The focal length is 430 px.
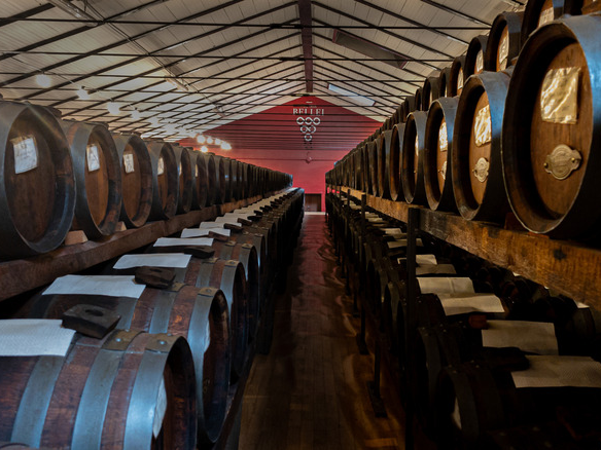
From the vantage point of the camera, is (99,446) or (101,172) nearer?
(99,446)

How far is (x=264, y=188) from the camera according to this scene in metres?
11.0

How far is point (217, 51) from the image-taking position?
14.7 m

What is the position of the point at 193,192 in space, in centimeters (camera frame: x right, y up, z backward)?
(-97, 30, -403)

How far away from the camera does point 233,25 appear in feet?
28.2

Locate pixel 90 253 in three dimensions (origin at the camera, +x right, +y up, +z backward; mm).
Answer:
(-978, -132, -2085)

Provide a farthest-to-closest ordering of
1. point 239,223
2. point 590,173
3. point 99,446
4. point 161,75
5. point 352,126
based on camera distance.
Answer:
point 352,126 > point 161,75 > point 239,223 > point 99,446 > point 590,173

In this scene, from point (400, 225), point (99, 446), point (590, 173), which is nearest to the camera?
point (590, 173)

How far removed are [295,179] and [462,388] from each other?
25.9 metres

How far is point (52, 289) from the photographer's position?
1.69 m

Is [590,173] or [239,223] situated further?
[239,223]

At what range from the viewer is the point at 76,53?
10.5 m

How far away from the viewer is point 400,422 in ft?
10.5

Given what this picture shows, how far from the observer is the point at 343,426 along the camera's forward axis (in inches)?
125

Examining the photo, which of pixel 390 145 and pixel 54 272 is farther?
pixel 390 145

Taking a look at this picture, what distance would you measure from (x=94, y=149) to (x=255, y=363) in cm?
272

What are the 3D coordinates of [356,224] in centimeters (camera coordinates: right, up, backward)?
(77, 1, -582)

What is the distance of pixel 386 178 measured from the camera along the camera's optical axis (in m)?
3.00

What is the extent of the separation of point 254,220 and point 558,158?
3.99 meters

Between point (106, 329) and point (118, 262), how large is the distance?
87 centimetres

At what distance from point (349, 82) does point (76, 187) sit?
1760 centimetres

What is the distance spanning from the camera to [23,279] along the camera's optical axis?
158cm

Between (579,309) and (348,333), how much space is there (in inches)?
123
